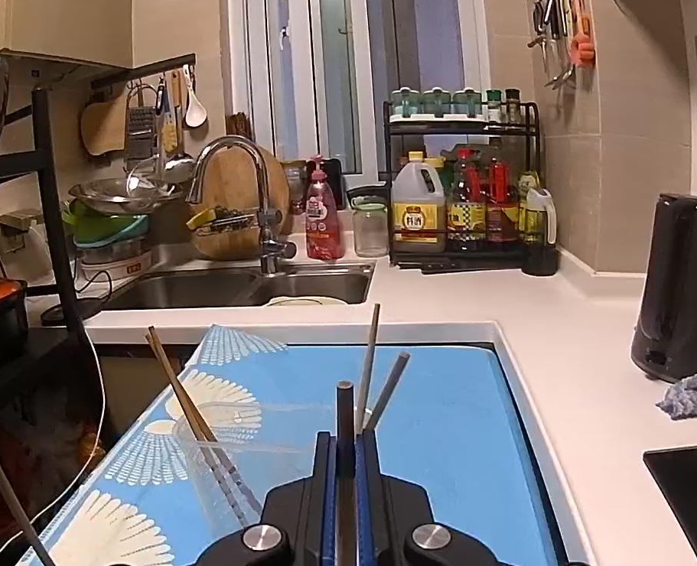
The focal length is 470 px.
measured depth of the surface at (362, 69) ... 1.33 m
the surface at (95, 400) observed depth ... 0.89 m
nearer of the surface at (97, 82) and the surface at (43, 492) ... the surface at (43, 492)
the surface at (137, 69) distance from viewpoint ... 1.29 m
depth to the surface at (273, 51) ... 1.37 m
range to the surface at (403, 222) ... 1.15 m
